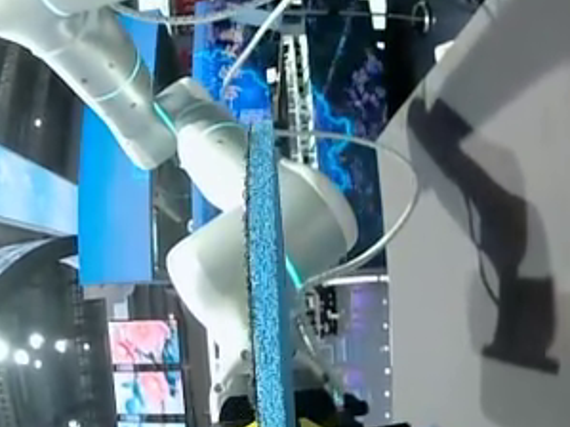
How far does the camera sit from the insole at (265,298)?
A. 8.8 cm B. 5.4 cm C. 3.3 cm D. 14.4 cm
A
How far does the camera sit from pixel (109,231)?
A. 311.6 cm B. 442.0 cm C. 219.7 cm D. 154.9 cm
C
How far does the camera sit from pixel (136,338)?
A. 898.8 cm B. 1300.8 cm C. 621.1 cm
C
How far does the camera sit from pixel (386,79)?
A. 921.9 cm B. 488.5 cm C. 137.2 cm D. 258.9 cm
D
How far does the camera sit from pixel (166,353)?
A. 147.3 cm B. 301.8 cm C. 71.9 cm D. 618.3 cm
D
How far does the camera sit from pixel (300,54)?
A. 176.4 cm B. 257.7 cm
B
